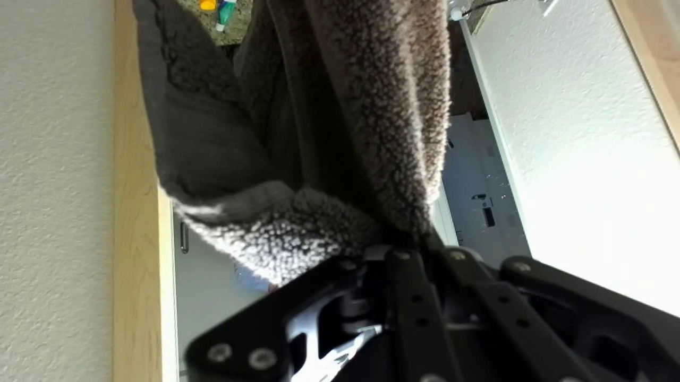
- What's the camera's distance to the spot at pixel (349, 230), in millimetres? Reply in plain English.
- The z-distance from the camera to the spot at pixel (349, 230) is 134 mm.
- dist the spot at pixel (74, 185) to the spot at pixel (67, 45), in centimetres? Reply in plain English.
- The vector from the spot at pixel (74, 185) to the spot at pixel (67, 45) has a length of 21.6 cm.
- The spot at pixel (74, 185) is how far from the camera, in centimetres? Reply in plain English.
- From the viewpoint of this photo, the spot at pixel (74, 185) is 50.1 cm away.
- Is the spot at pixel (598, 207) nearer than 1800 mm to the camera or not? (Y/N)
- Y
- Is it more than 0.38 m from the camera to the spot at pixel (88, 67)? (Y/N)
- Y
